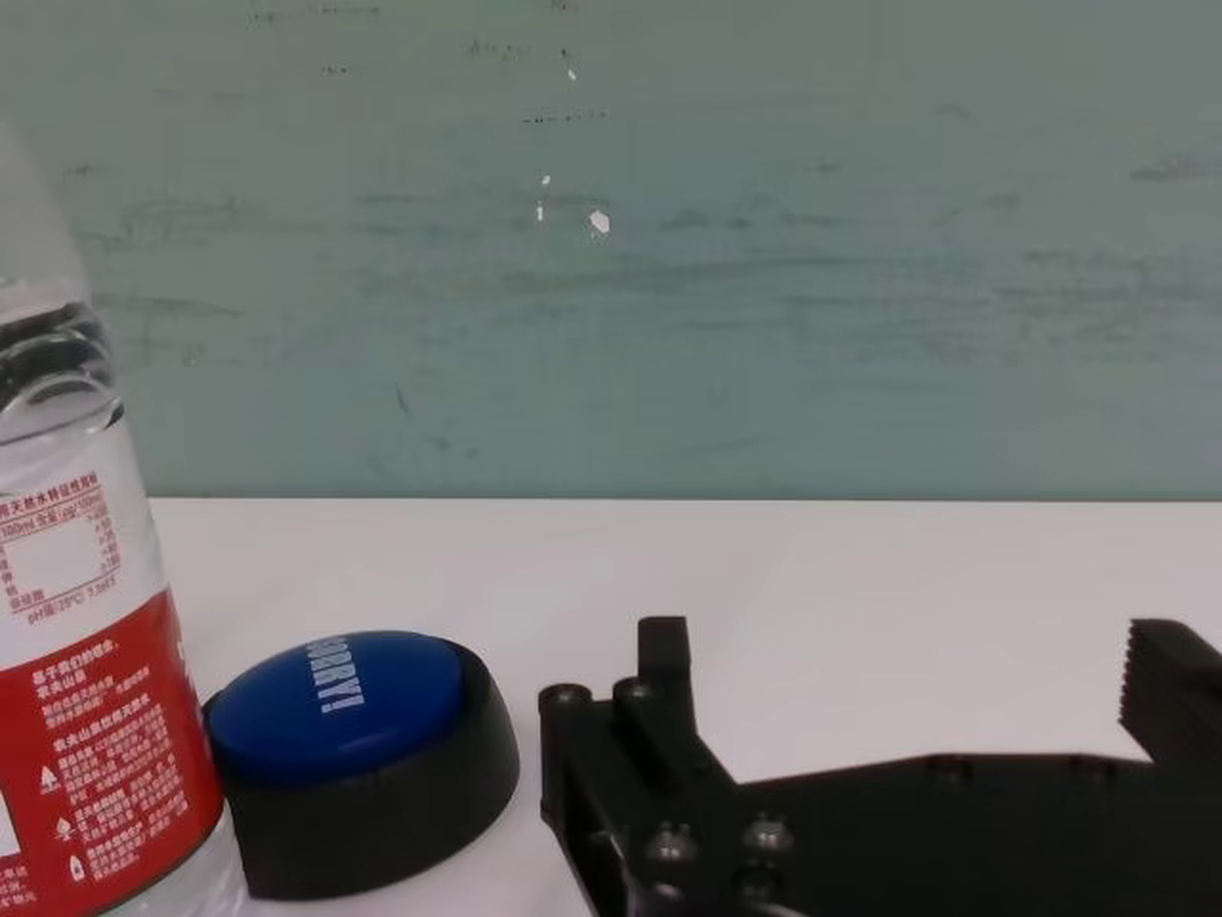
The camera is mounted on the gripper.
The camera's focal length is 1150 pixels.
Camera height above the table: 18 centimetres.
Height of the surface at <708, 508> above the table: 0 centimetres.
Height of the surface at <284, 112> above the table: 18 centimetres.
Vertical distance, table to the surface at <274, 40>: 21 centimetres.
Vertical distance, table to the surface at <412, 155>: 16 centimetres.
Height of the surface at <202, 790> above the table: 5 centimetres.
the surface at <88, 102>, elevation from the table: 19 centimetres.
